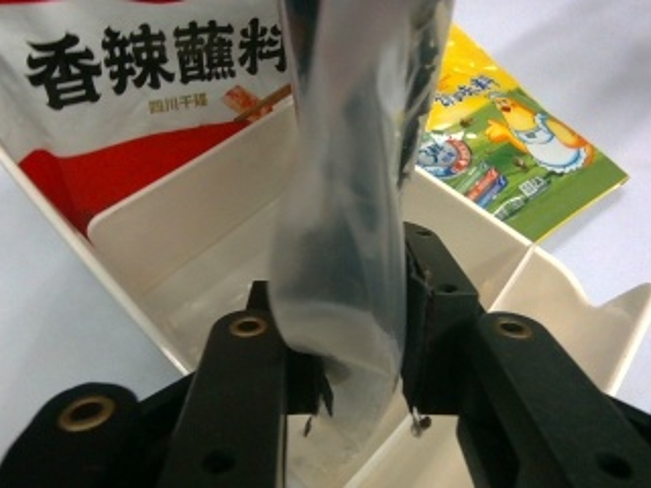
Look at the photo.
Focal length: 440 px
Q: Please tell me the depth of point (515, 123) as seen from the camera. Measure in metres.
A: Approximately 0.289m.
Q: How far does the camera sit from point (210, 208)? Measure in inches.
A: Roughly 8.7in.
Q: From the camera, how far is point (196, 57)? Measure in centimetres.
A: Its depth is about 17.5cm.
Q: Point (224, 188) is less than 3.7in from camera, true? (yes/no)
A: No.
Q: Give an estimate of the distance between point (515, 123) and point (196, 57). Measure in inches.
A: Around 8.2in.
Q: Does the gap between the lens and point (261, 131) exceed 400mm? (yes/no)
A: No.
